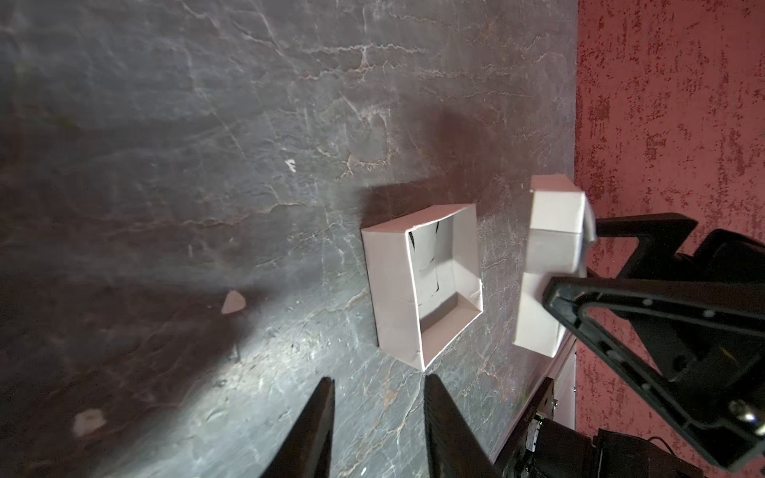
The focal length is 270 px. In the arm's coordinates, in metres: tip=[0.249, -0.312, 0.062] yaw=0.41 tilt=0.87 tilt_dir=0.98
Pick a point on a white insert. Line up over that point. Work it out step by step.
White insert: at (431, 257)
Spot straight below the gripper: (306, 345)
Gap right in the image ≈ 0.087 m
Gap up in the image ≈ 0.034 m
Image right, in the arm's axes = (cos(yaw), sin(yaw)) = (cos(0.41), sin(0.41)) = (0.917, 0.399)
Image up, in the arm's axes = (-sin(yaw), cos(yaw)) = (-0.399, 0.917)
Move = gap right * image right + gap up * image up = 0.087 * (0.917, 0.399) + 0.034 * (-0.399, 0.917) = (0.066, 0.066) m
New position = tip + move = (0.249, -0.312) + (0.066, 0.066) = (0.315, -0.246) m
Length of the move = sqrt(0.066^2 + 0.066^2) = 0.093 m
Lined up to begin with (within 0.02 m)? 0.093 >= 0.02, so no
